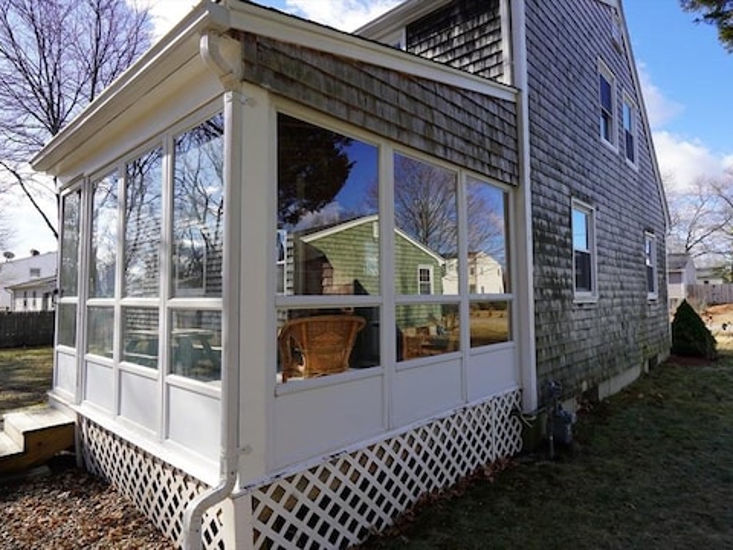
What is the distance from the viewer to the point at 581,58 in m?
7.56

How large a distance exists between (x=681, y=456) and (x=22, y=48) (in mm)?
17364

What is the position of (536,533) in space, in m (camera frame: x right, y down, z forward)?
(1.24, 1.88, 3.44)

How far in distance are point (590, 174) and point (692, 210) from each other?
43.2 m

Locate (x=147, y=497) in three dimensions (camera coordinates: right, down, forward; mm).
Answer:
(-1614, 1652, 3771)

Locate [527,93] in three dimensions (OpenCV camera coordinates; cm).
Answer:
(193, -216, 569)

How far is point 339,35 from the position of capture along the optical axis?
11.3 feet

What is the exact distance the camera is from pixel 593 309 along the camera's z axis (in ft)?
24.0

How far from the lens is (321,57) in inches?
133

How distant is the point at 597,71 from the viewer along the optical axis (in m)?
8.28

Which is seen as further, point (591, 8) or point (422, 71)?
point (591, 8)

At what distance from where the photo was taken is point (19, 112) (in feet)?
46.9

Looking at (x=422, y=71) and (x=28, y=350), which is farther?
(x=28, y=350)

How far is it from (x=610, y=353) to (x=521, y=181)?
4040 mm

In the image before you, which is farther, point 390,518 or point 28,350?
point 28,350

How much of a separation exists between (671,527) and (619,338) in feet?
17.6

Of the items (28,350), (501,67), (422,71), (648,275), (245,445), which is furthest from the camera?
(28,350)

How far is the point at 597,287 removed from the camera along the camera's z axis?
24.6 ft

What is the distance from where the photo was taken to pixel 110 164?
186 inches

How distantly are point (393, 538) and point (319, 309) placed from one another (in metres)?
1.71

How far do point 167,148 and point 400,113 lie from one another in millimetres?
1816

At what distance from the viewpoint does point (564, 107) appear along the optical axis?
6744 millimetres

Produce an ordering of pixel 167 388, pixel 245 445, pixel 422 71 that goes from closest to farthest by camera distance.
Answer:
pixel 245 445 → pixel 167 388 → pixel 422 71
